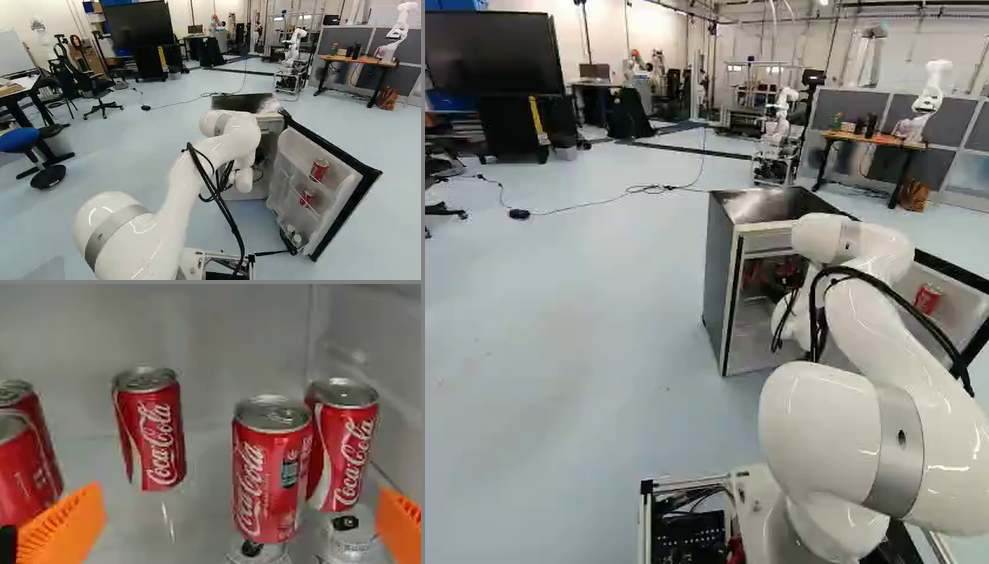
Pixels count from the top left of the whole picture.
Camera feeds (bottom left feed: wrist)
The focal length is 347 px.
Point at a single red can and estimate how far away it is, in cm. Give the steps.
Location: (151, 437)
Edge pixels: (143, 366), (154, 491)
Span in the image = √((154 - 143)² + (491 - 366)²) = 125 px
Actual span ≈ 11.4 cm
Depth = focal length · actual span / span in the image = 347 · 11.4 / 125 = 31.6 cm
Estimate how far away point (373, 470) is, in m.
0.339
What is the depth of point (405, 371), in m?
0.289
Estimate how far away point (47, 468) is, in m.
0.247
